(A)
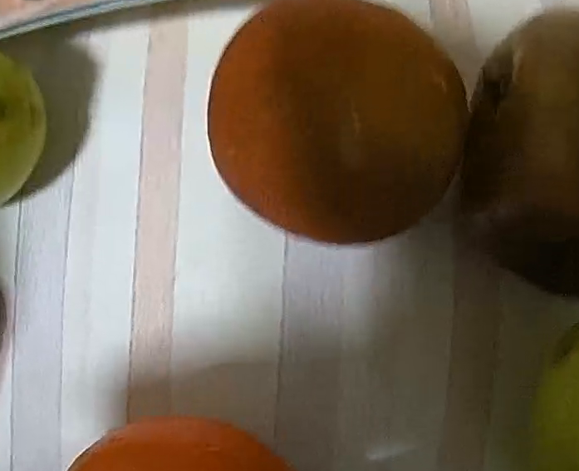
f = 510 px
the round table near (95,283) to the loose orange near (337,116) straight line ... 84 millimetres
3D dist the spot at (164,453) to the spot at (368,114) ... 71 millimetres
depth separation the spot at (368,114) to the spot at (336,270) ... 43 millimetres
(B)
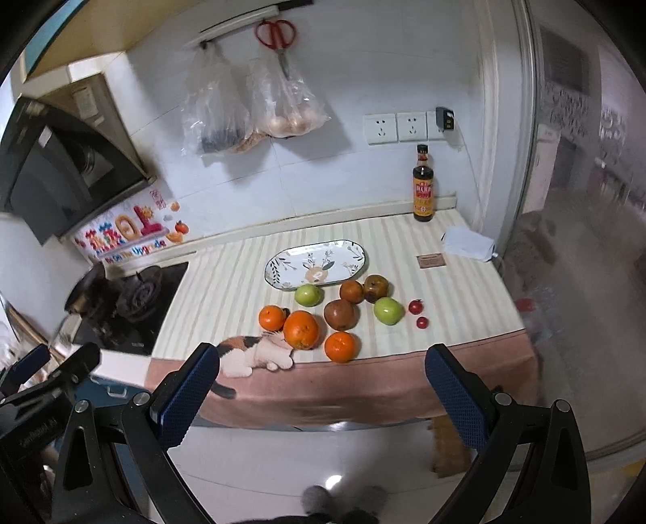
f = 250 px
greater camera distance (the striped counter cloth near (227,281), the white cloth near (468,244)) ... the striped counter cloth
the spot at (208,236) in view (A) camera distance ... 137 millimetres
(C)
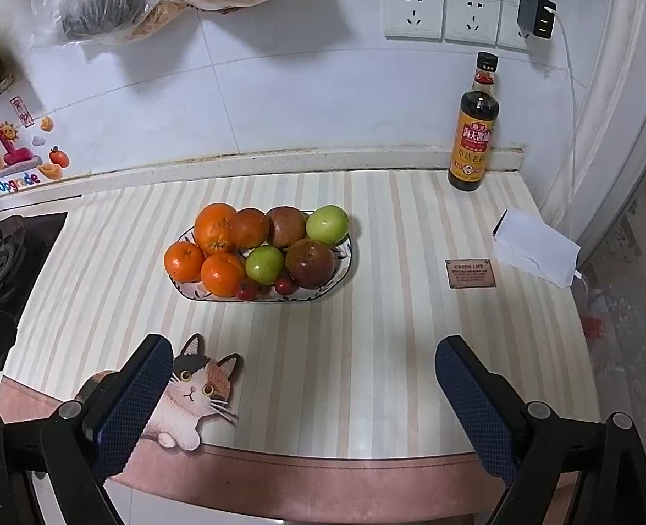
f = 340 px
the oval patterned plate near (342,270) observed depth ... 456 millimetres
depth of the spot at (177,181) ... 634 millimetres
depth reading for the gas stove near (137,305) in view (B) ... 718 millimetres
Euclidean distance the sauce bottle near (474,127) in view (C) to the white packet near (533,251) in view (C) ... 209 millimetres
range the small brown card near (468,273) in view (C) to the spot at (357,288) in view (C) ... 167 millimetres
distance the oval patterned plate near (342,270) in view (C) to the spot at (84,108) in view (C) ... 565 millimetres
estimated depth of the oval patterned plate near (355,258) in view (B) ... 663 millimetres
